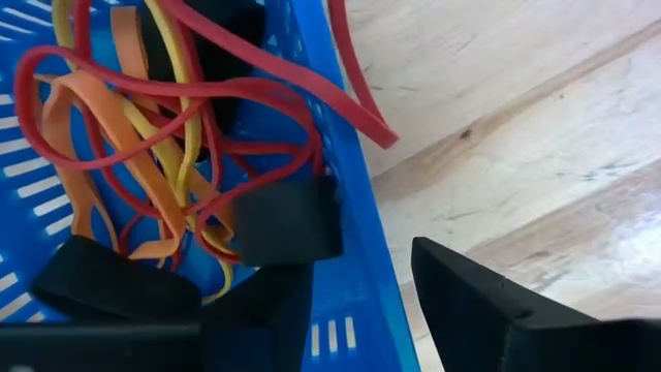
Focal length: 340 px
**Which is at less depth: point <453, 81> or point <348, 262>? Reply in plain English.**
Of point <453, 81> and point <348, 262>, the lower depth value goes to point <453, 81>.

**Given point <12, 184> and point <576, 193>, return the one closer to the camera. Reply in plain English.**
Between point <12, 184> and point <576, 193>, the lens is nearest to point <12, 184>.

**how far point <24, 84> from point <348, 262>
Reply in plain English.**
Taking depth into account, point <24, 84> and point <348, 262> are 4.6 in apart.

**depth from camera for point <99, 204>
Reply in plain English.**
In this image, the depth of point <99, 204> is roughly 4.6 in.

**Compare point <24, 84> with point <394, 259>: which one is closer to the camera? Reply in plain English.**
Looking at point <24, 84> and point <394, 259>, the camera sits closer to point <24, 84>.

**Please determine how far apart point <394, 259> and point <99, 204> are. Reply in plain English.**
The distance separating point <394, 259> and point <99, 204> is roughly 4.3 in.

